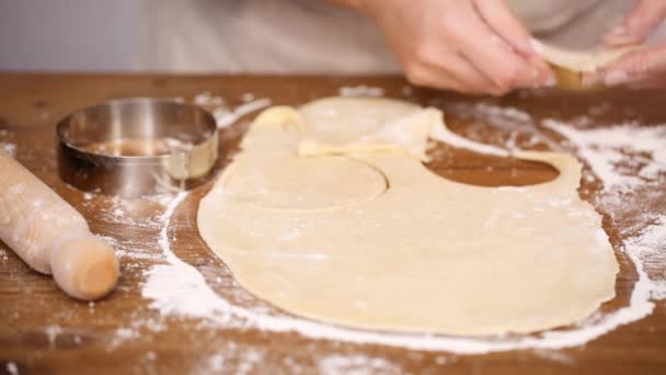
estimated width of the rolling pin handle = 34 mm
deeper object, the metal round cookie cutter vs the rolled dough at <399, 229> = the metal round cookie cutter
